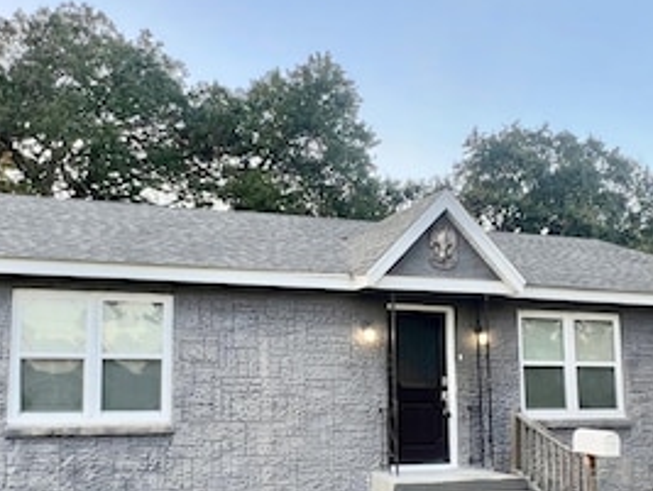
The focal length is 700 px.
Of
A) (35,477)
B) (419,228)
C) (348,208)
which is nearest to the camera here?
(35,477)

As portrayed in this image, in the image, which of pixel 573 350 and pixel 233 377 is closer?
pixel 233 377

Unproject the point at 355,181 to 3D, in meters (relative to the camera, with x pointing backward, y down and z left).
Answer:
(-25.84, -2.18, -0.99)

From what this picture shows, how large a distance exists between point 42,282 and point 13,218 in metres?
1.56

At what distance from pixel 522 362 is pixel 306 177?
1671 cm

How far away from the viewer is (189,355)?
8036 mm

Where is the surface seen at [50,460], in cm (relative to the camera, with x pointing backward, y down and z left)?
(-724, 234, 300)

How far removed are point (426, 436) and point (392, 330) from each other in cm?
148

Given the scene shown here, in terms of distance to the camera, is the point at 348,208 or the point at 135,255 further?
the point at 348,208

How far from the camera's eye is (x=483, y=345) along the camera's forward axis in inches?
371

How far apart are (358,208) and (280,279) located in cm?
1718

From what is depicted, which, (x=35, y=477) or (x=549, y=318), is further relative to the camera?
(x=549, y=318)

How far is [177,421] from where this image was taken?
307 inches

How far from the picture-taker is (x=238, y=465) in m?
7.93

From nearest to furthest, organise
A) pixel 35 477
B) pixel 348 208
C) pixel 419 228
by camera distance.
1. pixel 35 477
2. pixel 419 228
3. pixel 348 208

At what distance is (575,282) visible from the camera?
32.4 feet

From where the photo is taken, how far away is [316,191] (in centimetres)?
2542

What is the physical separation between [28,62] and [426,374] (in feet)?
62.0

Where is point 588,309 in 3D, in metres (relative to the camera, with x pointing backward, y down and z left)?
(-10.14, 0.94, -3.68)

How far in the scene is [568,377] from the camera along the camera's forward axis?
9843mm

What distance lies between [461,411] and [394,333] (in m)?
1.39

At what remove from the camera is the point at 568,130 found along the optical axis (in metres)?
27.1

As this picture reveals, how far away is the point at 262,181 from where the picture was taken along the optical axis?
75.5ft
